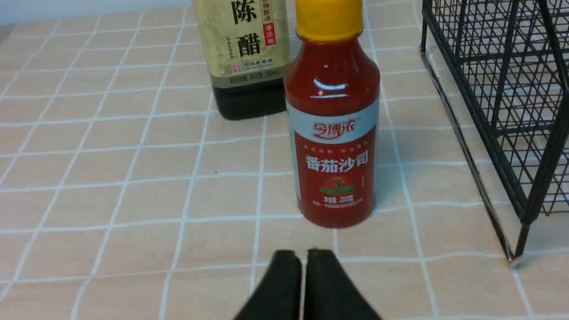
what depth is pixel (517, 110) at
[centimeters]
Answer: Approximately 36.3 cm
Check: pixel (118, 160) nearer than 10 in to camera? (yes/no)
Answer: No
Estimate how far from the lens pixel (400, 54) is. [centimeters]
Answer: Approximately 44.5 cm
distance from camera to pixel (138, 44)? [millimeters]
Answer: Approximately 508 mm
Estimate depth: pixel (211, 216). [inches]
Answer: Approximately 12.5 in
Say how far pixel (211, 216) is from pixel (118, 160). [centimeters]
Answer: Approximately 10.0 cm
